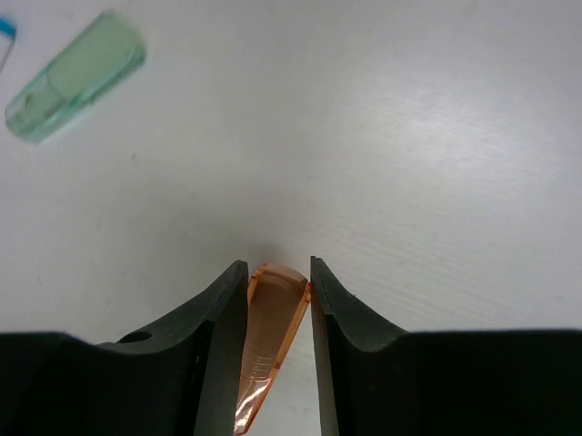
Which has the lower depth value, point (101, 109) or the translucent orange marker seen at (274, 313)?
The translucent orange marker seen at (274, 313).
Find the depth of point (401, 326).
Around 19.3 centimeters.
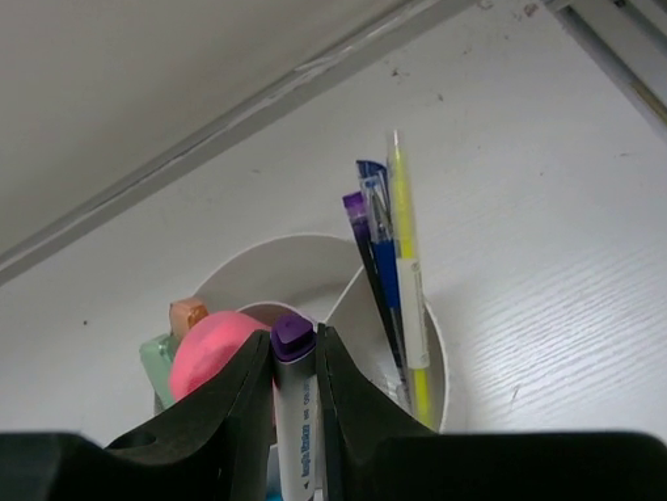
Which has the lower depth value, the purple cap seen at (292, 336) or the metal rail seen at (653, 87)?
The purple cap.
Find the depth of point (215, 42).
Around 41.1 centimeters.
